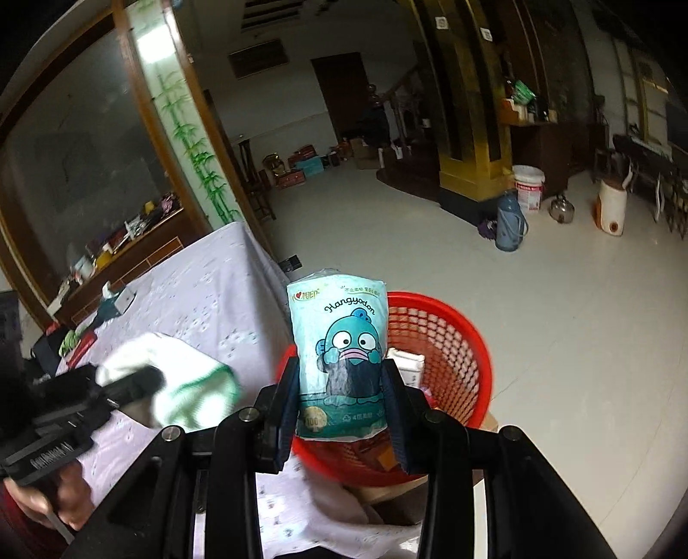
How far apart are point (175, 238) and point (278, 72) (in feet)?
13.159

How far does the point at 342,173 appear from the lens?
3.573 metres

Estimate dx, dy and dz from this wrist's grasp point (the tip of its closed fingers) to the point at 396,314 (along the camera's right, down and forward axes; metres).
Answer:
(0.065, -0.016, 0.175)

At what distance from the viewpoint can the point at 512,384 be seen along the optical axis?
2.818 feet

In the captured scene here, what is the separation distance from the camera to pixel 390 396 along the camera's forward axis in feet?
0.312

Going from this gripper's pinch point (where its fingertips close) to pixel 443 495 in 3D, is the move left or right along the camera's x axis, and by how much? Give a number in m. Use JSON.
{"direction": "right", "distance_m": 0.023}

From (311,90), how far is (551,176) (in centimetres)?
393.5

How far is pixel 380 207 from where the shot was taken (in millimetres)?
2323

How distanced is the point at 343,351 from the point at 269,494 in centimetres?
18.7

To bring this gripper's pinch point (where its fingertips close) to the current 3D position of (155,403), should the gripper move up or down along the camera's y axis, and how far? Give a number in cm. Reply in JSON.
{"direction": "down", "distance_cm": 3.0}

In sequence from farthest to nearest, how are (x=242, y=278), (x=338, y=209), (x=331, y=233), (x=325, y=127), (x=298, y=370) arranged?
1. (x=325, y=127)
2. (x=338, y=209)
3. (x=331, y=233)
4. (x=242, y=278)
5. (x=298, y=370)

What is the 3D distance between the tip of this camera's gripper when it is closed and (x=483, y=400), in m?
0.141

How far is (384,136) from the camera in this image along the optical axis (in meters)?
2.630

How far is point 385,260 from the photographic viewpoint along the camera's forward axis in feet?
5.568

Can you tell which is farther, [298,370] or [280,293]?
[280,293]

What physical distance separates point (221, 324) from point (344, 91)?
16.197 ft

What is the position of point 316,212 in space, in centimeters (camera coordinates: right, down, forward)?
(-24.1, -87.1, 265.2)

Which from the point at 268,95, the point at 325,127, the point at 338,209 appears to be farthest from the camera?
the point at 325,127

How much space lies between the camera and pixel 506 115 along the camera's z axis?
1230mm

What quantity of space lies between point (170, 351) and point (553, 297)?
5.094 ft

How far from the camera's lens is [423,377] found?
0.994 feet

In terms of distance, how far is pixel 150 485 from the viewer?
0.143 feet

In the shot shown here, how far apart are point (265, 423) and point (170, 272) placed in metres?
0.789

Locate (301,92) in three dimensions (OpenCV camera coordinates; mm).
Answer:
(-651, -3475, 3491)

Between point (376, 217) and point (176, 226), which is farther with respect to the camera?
point (376, 217)

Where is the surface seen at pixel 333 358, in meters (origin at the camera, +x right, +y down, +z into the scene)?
(-0.003, 0.025, 0.105)
